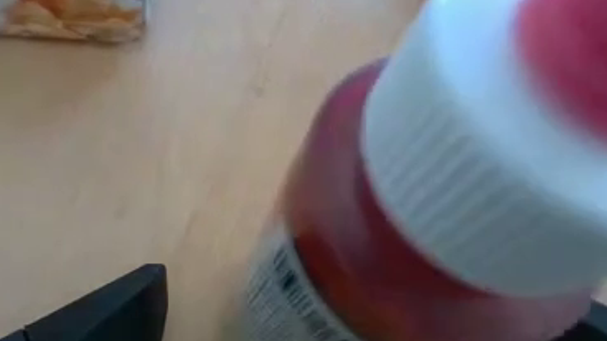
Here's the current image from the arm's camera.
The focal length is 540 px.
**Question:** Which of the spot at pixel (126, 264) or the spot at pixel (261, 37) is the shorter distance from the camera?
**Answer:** The spot at pixel (126, 264).

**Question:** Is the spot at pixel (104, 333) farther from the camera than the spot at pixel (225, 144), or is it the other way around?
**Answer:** The spot at pixel (225, 144).

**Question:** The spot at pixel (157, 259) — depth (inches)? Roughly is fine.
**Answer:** 5 in.

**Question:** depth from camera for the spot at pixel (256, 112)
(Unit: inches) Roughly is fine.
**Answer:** 6 in.

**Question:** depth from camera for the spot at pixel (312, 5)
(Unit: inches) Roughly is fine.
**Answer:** 7 in.

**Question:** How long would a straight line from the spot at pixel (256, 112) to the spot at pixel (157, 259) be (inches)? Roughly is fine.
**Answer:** 2 in.

